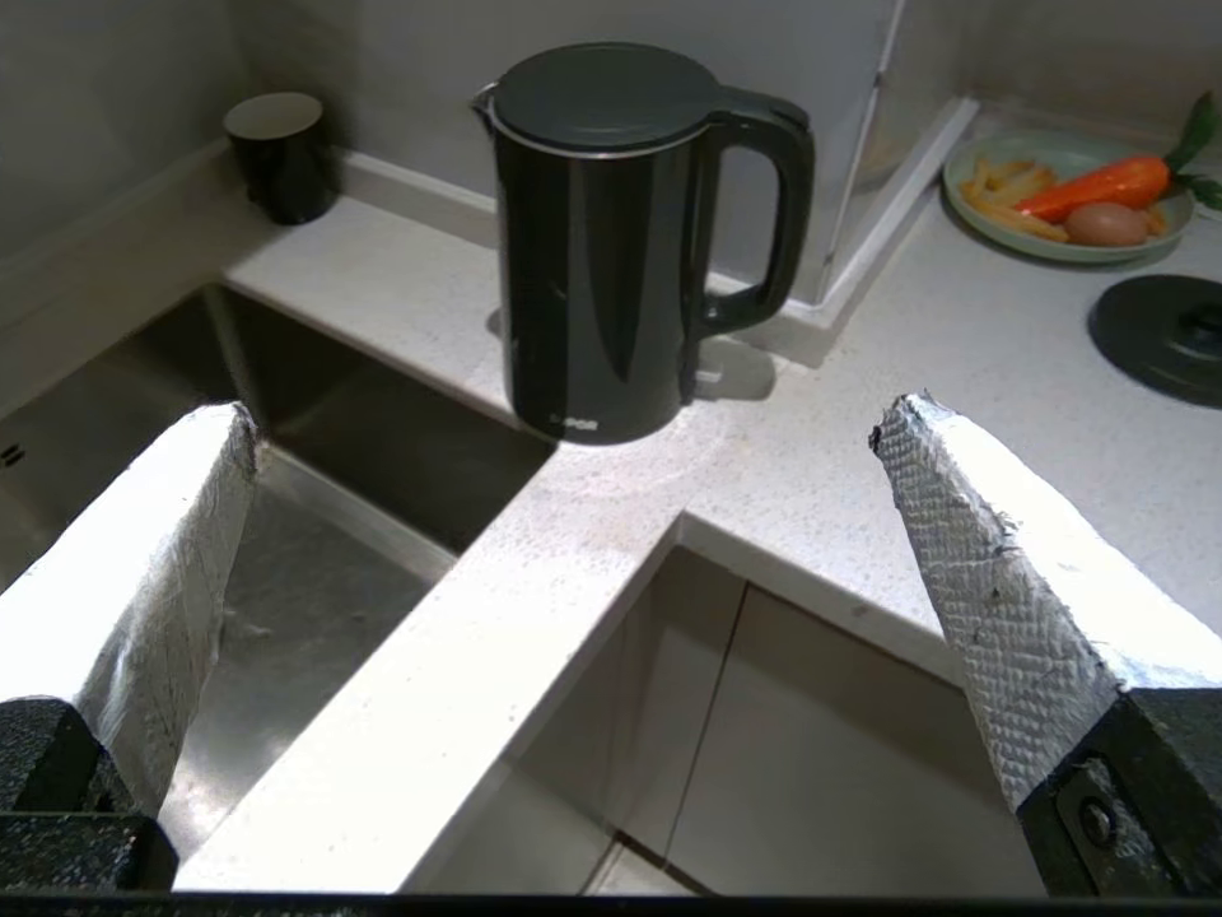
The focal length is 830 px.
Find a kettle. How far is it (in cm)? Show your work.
Location: (614, 242)
Edges: (499, 255), (807, 220)
Size in pixels = √((807 − 499)² + (255 − 220)²) = 310 px
Physical size ≈ 18.6 cm
Depth = focal length × physical size / size in pixels = 830 × 18.6 / 310 = 49.8 cm
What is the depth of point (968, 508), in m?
0.10
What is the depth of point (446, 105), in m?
0.70
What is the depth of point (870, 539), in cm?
52.7
